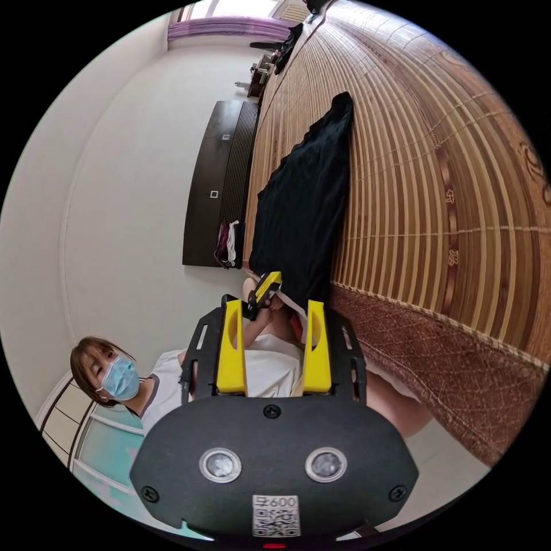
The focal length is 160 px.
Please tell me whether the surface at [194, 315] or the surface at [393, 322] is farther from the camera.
the surface at [194, 315]
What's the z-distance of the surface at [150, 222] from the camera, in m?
2.10 m
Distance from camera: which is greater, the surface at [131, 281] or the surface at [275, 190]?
the surface at [131, 281]
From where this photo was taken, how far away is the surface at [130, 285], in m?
2.17 m
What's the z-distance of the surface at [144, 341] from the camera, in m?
2.39 m
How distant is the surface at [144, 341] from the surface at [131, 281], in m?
1.16 m
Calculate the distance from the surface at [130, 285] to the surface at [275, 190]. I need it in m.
2.96 m
